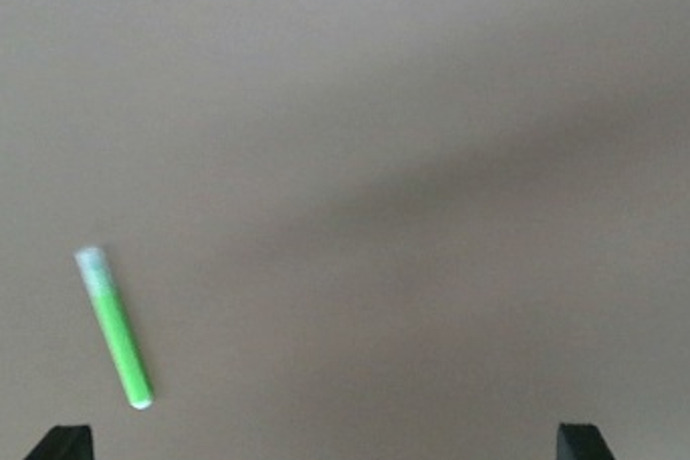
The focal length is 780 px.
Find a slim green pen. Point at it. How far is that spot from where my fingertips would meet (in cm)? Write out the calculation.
Where the fingertips would meet: pixel (328, 439), depth ≈ 16.4 cm
Slim green pen: pixel (91, 261), depth ≈ 55.4 cm
Ahead = object depth - fingertip depth = 55.4 - 16.4 = 39.0 cm
Right of the fingertips ≈ -19.2 cm
Down from the fingertips ≈ 2.1 cm
Total distance = √(ahead² + right² + down²) = √(39.0² + (-19.2)² + 2.1²) = 43.5 cm
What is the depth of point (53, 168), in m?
0.544
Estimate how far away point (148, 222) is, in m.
0.557
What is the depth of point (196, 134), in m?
0.540
